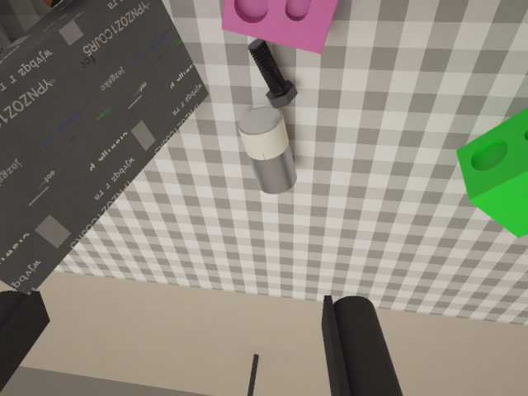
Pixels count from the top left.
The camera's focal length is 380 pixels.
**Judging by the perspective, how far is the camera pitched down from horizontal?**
40°

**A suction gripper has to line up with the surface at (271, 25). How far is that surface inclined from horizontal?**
0°

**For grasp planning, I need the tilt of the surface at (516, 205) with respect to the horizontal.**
0°

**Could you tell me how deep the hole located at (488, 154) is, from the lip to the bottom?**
0.5 cm

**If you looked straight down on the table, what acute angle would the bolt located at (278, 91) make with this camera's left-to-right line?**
63°

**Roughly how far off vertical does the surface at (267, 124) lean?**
0°

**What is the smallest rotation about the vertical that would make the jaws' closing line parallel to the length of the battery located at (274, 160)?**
77°

